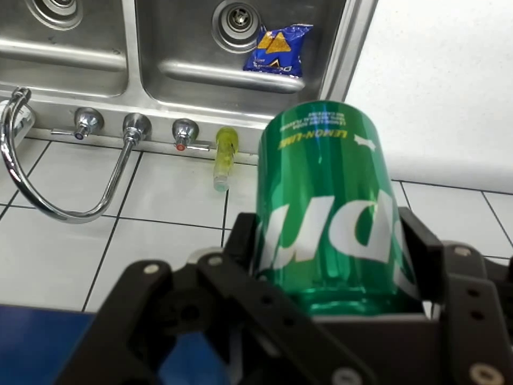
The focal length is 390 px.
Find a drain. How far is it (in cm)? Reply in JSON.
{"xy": [239, 38], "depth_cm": 85.9}
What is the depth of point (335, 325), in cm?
9.4
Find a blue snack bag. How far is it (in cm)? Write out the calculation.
Pixel: (275, 55)
Endpoints: (274, 73), (280, 28)
Span in pixels = sqrt((280 - 274)^2 + (73 - 28)^2) = 45 px
Real span: about 9.5 cm
Distance = focal length * real span / span in pixels = 390 * 9.5 / 45 = 82.3 cm
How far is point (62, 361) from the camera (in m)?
0.224
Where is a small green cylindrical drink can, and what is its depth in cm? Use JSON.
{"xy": [332, 257], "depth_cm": 12.2}
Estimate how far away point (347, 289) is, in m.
0.116
